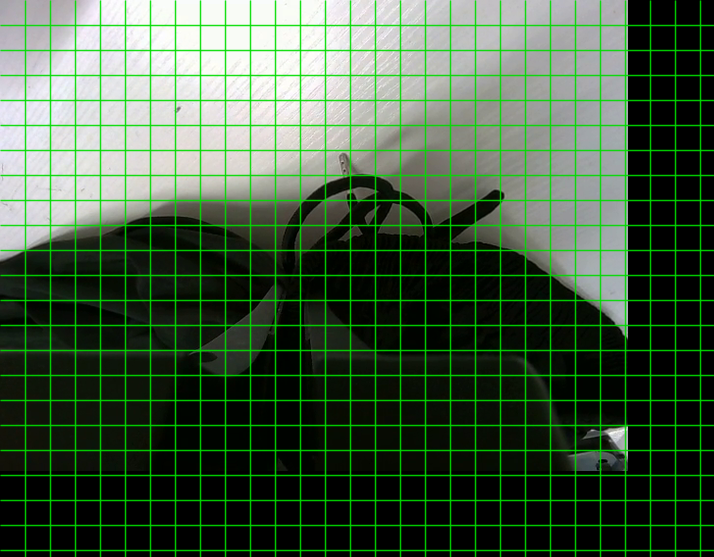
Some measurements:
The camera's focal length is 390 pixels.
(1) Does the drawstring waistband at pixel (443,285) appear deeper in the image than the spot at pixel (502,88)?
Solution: yep
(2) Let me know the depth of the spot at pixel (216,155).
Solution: approx. 7.6 inches
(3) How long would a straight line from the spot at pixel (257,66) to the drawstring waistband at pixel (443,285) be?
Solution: approx. 5.1 inches
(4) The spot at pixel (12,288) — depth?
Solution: approx. 10.1 inches
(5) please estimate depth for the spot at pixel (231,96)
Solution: approx. 6.8 inches
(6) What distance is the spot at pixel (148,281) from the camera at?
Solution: approx. 8.7 inches
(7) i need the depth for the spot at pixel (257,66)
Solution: approx. 6.5 inches
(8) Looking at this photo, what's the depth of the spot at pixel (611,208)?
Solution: approx. 7.0 inches
